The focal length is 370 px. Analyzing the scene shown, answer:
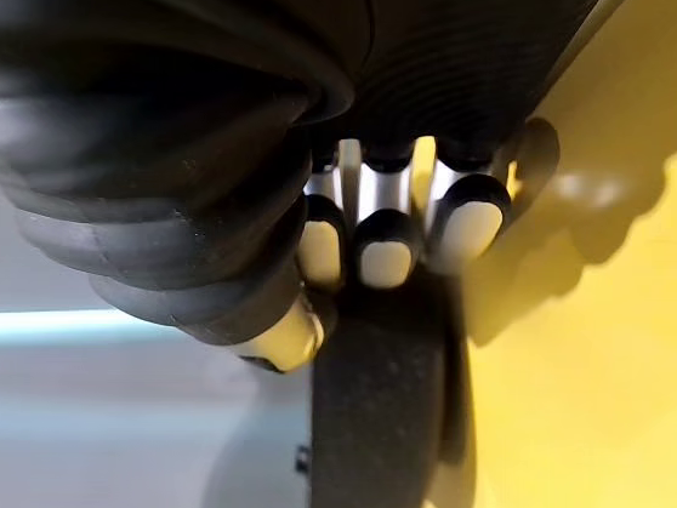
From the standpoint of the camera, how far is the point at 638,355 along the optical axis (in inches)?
3.84

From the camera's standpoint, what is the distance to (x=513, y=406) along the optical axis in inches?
5.37

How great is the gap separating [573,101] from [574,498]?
4.98 inches

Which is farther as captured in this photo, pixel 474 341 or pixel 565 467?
pixel 474 341

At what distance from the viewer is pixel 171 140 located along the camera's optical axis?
45 mm

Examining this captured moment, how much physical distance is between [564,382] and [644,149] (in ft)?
0.24

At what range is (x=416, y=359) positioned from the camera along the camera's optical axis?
0.14m

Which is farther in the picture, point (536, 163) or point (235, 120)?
point (536, 163)

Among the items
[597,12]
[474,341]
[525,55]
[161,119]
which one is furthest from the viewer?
[474,341]

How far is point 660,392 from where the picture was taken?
91 millimetres

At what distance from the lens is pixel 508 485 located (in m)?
0.14

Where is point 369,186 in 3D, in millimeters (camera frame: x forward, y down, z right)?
(113, -20, 9)

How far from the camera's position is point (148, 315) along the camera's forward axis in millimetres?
69

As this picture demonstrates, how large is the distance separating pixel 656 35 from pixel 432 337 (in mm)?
111

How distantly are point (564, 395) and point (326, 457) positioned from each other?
86 mm

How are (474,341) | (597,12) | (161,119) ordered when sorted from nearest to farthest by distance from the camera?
1. (161,119)
2. (597,12)
3. (474,341)

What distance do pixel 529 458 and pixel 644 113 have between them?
0.379 feet

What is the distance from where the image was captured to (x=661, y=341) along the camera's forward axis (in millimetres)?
92

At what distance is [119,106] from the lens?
4.3cm

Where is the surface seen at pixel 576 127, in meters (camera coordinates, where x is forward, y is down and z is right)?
(0.120, -0.040, 0.075)

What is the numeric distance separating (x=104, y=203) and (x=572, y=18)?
0.274 feet

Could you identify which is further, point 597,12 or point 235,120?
point 597,12

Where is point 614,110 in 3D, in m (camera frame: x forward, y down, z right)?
(0.109, -0.041, 0.079)
